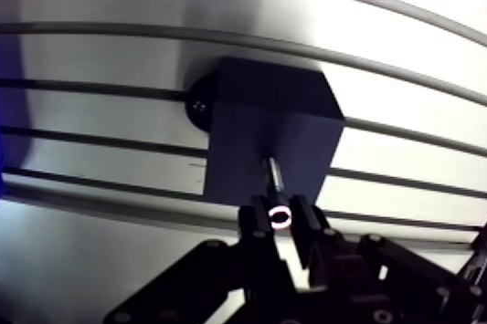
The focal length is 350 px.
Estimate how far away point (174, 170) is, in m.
0.305
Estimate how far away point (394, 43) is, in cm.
21.8
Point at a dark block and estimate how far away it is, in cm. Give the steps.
Location: (277, 120)
Edge pixels: (212, 128), (336, 146)
Size in pixels = √((336 − 212)² + (146 − 128)²) = 125 px
Physical size ≈ 7.2 cm
Distance from the camera = focal length × physical size ÷ size in pixels = 350 × 7.2 ÷ 125 = 20.2 cm
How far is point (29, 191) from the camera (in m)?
0.336
